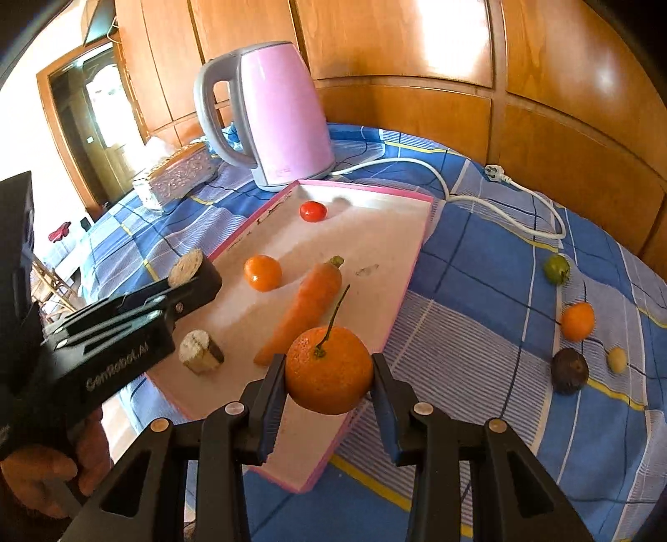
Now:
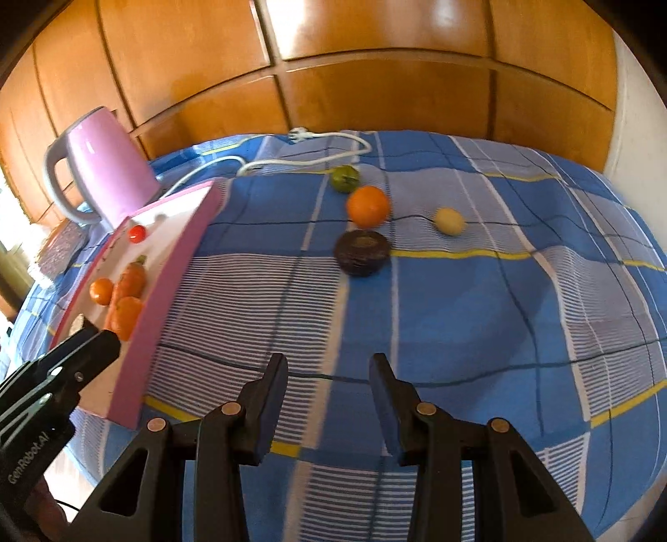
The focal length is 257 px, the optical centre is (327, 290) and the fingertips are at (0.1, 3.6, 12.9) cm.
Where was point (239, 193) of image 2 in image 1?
[451, 225]
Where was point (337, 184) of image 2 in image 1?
[552, 274]
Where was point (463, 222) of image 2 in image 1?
[625, 364]
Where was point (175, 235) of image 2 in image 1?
[372, 240]
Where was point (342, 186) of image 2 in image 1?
[555, 278]
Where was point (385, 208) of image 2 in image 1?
[590, 329]
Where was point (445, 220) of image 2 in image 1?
[617, 359]
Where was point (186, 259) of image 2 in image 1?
[405, 293]
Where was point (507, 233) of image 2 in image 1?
[639, 382]
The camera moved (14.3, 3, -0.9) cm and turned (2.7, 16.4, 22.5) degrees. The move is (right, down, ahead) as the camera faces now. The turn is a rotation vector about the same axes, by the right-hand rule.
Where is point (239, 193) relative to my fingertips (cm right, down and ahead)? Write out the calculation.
In image 1: (451, 225)
Lens distortion: too large to triangulate
Depth by eye ≈ 30.4 cm
Right of the camera ≈ -11.6 cm
Down from the camera ≈ -12.7 cm
Offset = (right, down, depth) - fingertips = (-11.6, -12.7, 30.4) - (0.1, 3.6, 12.9) = (-11.7, -16.3, 17.5) cm
Between the fingers? no
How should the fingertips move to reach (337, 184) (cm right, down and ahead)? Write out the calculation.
In image 1: (552, 274)
Lens distortion: too large to triangulate
Depth by eye ≈ 26.3 cm
Right of the camera ≈ 1.1 cm
Down from the camera ≈ -11.6 cm
Offset = (right, down, depth) - fingertips = (1.1, -11.6, 26.3) - (0.1, 3.6, 12.9) = (1.0, -15.2, 13.4) cm
Between the fingers? no
